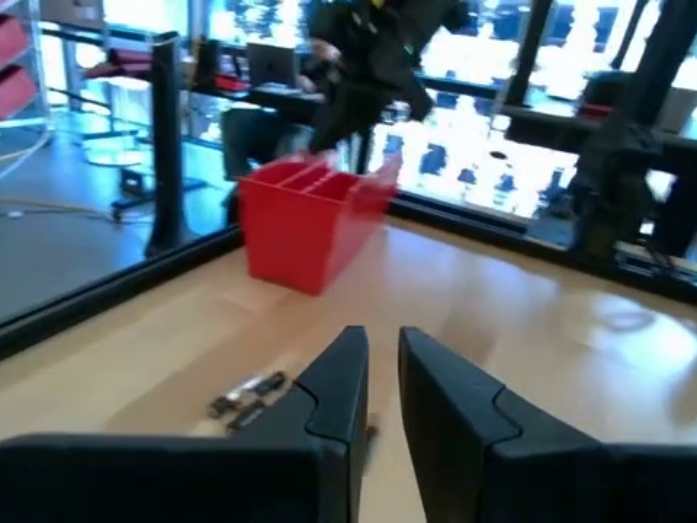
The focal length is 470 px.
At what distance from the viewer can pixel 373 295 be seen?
47.7 cm

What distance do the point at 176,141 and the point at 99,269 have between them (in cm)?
68.3

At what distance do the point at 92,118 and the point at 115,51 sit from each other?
67.36 inches

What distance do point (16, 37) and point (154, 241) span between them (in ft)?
8.003

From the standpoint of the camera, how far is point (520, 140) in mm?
987

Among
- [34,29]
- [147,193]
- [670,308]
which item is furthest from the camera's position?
[34,29]

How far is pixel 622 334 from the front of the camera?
18.92 inches

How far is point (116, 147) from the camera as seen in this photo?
12.046 ft

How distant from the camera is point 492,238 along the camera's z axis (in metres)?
0.656

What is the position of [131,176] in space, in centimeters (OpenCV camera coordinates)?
(-142.5, -55.6, 300.8)

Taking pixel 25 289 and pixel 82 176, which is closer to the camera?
pixel 25 289

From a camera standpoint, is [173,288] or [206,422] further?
[173,288]

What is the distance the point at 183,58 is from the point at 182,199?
0.674 meters

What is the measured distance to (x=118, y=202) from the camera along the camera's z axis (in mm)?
2739

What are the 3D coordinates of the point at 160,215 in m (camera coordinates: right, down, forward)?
(-0.896, -0.217, 2.191)

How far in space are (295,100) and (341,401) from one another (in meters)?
2.200

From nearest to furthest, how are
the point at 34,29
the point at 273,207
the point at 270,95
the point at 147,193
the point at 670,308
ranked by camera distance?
1. the point at 273,207
2. the point at 670,308
3. the point at 270,95
4. the point at 147,193
5. the point at 34,29

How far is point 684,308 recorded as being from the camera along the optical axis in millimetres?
554

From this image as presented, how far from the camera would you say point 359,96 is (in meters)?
0.453

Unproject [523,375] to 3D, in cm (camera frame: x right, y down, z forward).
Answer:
(14.4, 9.4, 39.4)

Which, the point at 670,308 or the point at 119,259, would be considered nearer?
the point at 670,308

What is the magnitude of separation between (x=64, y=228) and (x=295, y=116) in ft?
4.474

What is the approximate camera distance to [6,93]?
339.6cm
